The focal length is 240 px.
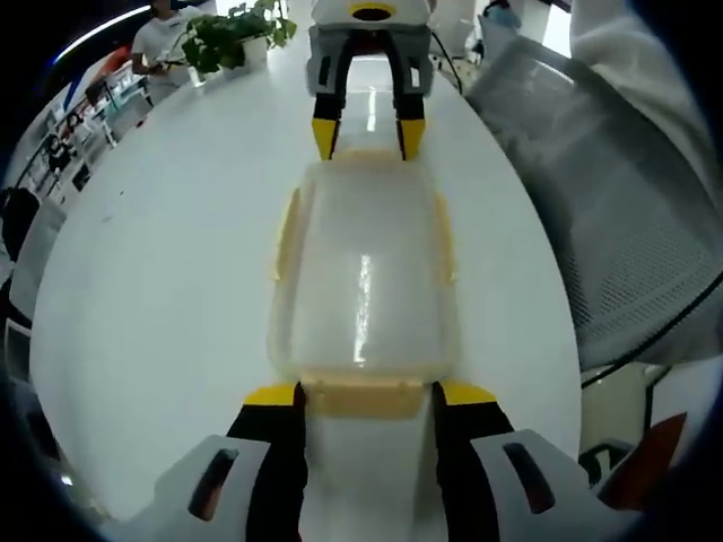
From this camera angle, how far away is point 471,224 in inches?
6.88

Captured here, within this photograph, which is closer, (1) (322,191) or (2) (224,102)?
(1) (322,191)

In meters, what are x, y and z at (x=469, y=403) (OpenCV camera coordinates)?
(0.040, 0.052, 0.078)

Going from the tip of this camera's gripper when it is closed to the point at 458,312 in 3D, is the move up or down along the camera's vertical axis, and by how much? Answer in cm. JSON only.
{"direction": "up", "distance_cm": 2.5}

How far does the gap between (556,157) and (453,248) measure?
0.192m

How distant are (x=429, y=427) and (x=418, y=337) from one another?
5.5 cm

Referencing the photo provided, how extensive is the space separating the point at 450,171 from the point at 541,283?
0.132m

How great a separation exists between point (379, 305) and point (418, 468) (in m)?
0.103

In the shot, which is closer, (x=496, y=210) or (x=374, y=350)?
(x=374, y=350)

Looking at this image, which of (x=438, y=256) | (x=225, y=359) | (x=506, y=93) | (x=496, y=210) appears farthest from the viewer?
(x=506, y=93)

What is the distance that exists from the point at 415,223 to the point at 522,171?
18.3cm

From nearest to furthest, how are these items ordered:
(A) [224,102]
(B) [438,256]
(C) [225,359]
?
1. (C) [225,359]
2. (B) [438,256]
3. (A) [224,102]

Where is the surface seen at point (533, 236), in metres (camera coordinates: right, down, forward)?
(0.144, -0.031, 0.171)

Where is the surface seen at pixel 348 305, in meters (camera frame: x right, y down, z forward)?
(-0.012, 0.020, 0.145)

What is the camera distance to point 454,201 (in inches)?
7.32

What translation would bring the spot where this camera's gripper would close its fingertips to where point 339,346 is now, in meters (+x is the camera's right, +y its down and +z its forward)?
(-0.014, -0.008, 0.009)

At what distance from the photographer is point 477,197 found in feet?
0.622

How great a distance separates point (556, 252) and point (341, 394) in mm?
221

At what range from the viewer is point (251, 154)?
0.742 ft

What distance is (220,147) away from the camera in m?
0.242

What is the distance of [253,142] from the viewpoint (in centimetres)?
23.8

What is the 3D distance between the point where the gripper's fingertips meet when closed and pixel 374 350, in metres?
0.012

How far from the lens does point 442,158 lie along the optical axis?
21.4 centimetres

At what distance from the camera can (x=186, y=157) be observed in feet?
0.797

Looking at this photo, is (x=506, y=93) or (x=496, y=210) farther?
(x=506, y=93)

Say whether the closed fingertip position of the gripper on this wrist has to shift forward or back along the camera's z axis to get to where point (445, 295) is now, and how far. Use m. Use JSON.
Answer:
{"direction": "forward", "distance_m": 0.024}

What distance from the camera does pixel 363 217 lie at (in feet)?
0.580
